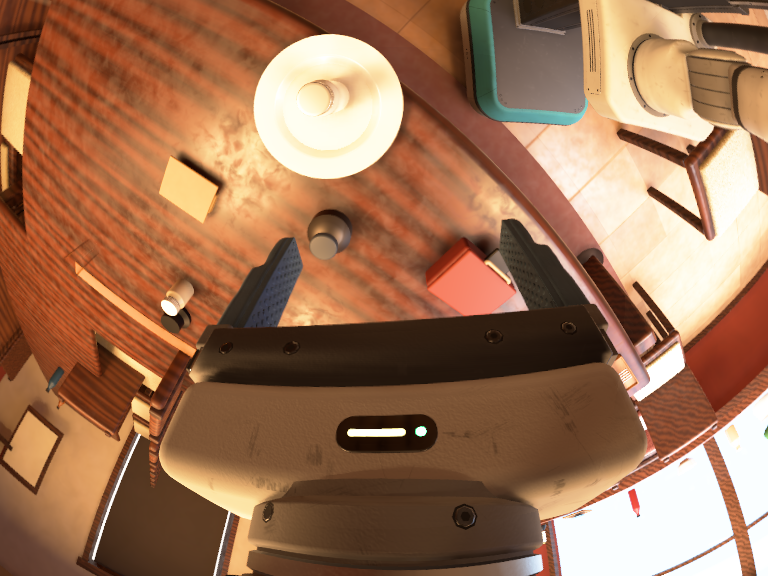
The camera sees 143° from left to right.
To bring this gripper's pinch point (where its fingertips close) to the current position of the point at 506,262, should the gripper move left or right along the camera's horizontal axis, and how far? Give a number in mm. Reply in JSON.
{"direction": "right", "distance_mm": 56}

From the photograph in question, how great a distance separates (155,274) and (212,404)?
86.7cm

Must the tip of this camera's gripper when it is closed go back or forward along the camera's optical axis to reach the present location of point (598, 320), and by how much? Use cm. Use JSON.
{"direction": "back", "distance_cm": 8.0}

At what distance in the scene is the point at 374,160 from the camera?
0.50 meters

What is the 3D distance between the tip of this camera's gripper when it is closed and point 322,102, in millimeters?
292

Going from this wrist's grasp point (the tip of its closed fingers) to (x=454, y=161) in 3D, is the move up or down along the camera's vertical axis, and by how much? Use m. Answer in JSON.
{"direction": "up", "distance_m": 0.202}

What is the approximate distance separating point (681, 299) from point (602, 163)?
58.57 inches

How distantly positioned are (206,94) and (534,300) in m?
0.63

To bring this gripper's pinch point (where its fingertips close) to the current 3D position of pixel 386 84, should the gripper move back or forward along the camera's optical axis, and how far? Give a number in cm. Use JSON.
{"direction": "forward", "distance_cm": 25.7}

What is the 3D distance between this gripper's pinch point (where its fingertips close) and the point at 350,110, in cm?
40.8

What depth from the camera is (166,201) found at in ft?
1.84

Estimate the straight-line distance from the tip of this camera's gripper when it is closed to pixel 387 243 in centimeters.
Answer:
45.8

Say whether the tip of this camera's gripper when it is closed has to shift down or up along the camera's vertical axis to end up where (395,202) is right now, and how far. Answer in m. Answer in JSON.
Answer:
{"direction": "up", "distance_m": 0.136}

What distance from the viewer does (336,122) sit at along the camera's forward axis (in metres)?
0.47

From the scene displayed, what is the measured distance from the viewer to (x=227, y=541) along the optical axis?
266.6cm

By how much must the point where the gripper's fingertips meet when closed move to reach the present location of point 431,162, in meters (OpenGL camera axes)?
(0.077, 0.199, -0.350)

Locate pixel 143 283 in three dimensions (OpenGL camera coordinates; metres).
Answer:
(-0.708, 0.013, -0.711)

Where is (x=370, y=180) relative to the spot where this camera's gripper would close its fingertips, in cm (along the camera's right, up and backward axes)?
(-3.2, 17.2, -37.6)

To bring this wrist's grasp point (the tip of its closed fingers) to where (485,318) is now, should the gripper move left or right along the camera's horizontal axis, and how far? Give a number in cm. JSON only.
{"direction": "right", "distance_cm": 1.8}

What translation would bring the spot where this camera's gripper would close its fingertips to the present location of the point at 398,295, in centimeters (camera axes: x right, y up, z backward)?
(2.5, -4.1, -53.1)
